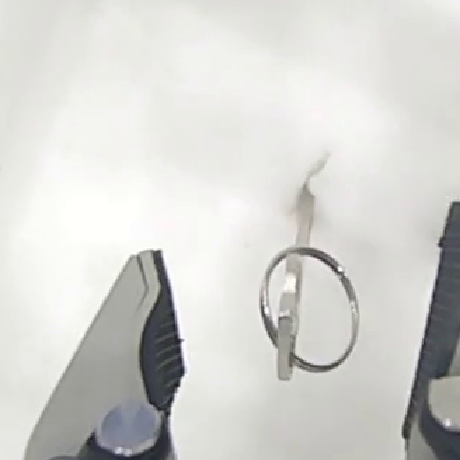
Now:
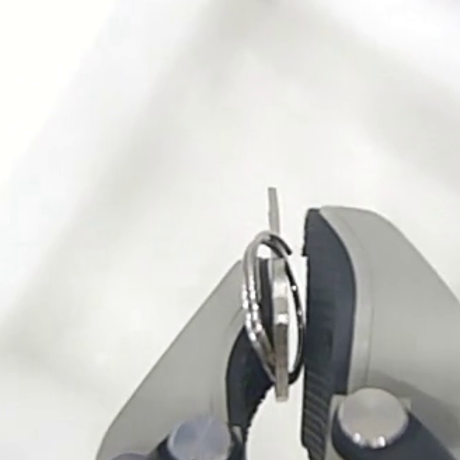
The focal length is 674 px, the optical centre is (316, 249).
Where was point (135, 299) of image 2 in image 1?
[81, 178]
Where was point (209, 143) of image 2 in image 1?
out of view
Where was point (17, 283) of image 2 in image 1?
out of view
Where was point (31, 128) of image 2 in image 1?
out of view
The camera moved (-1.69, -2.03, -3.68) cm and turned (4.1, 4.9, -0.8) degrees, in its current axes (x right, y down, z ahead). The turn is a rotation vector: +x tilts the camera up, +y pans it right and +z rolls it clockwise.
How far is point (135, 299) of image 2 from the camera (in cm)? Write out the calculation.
Same point in image 1: (81, 178)
Lens distortion: small
Without the rotation = (81, 178) rotated by (-4.1, -4.9, 0.8) degrees = (16, 221)
Disparity in x = 16 - 135 = -119 px
Pixels from centre = 16 - 316 = -300 px
Depth = (focal length × move right - pixels from centre × move ahead) / disparity = (674 × (-1.69) - (-300) × (-3.68)) / (-119) = (-1139.06 - 1104) / (-119) = -2243.06 / (-119) = 18.8 cm
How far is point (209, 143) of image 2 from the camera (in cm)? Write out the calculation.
Same point in image 1: out of view, so can't triangulate
Depth by eye ≈ 18.2 cm
